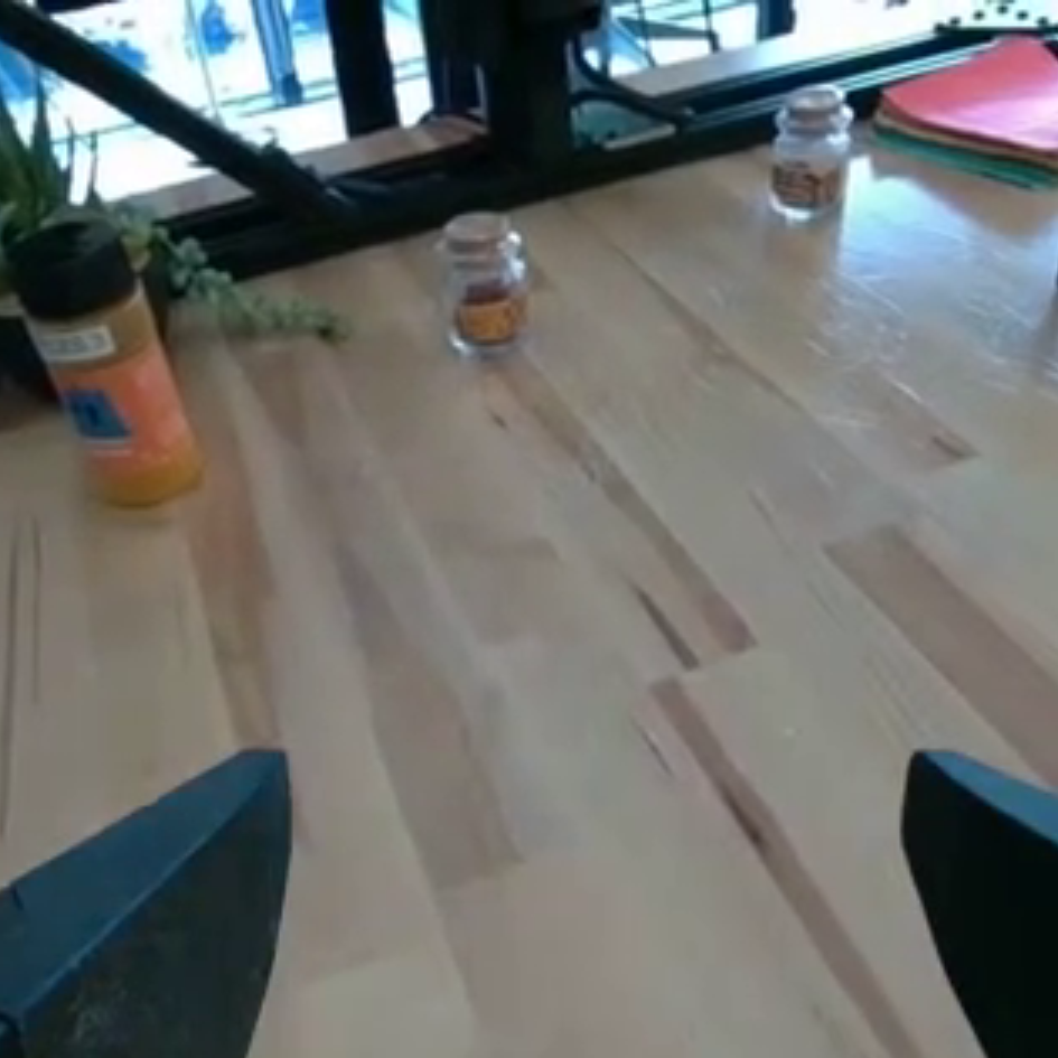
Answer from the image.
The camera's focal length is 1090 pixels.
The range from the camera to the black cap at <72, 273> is 0.41 meters.
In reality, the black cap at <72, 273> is 0.04 meters wide.
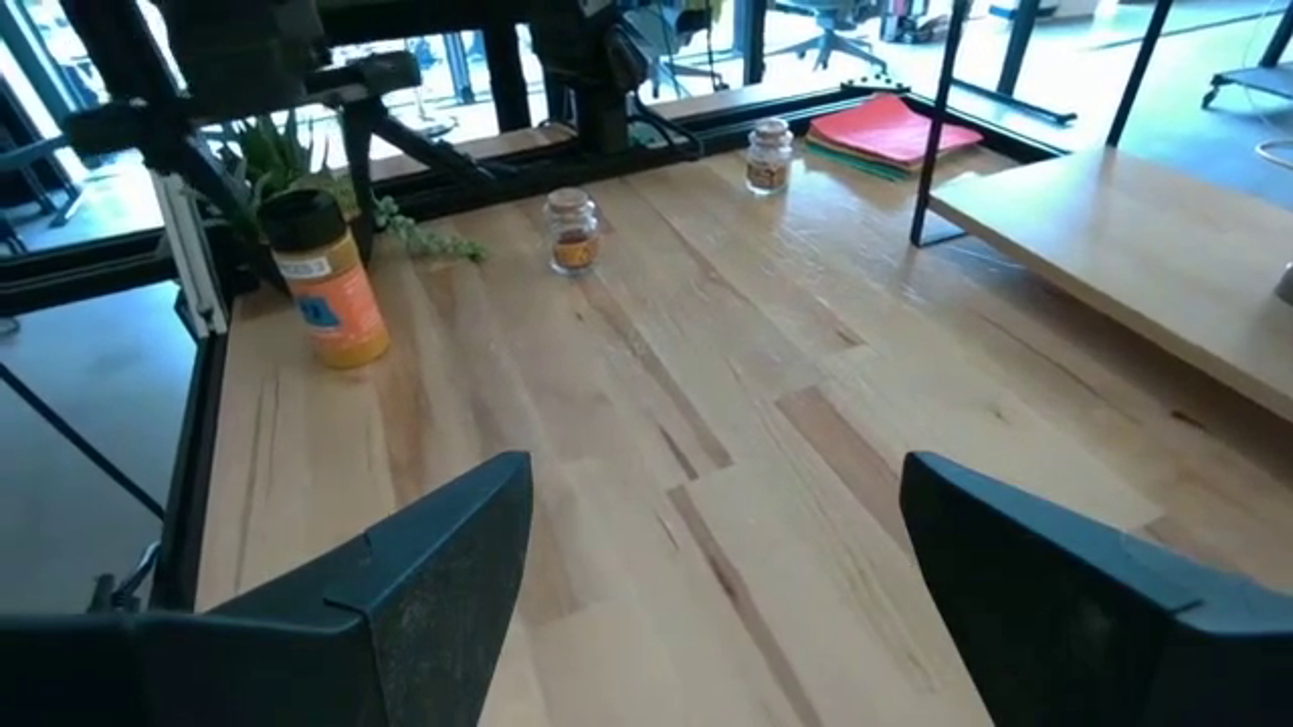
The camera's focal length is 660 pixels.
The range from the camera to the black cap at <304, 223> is 0.39 meters.
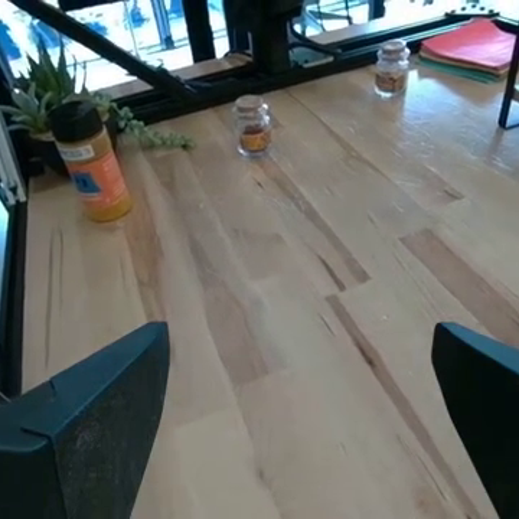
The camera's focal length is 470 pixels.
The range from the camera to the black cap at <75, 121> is 0.41 meters.
